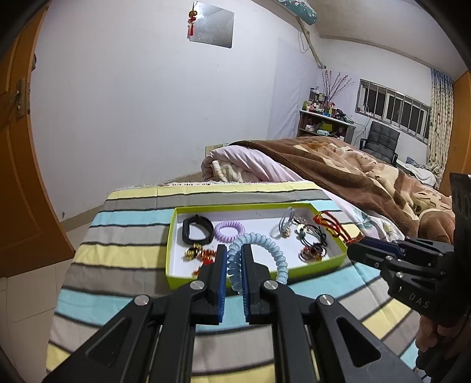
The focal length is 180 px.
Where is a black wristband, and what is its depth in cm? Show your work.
Location: (198, 220)
Edge pixels: (182, 230), (213, 230)
Apparent size = 213 - 182 = 31 px
Physical size ~ 5.3 cm
Depth = focal length * physical size / apparent size = 180 * 5.3 / 31 = 30.8 cm
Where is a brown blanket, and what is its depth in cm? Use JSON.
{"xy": [373, 185], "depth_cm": 62.6}
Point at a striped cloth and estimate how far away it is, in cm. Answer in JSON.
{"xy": [118, 264], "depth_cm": 23.0}
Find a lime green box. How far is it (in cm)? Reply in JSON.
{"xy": [257, 217], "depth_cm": 35.6}
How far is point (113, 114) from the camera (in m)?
0.841
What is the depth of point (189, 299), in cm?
6.4
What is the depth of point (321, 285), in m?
0.231
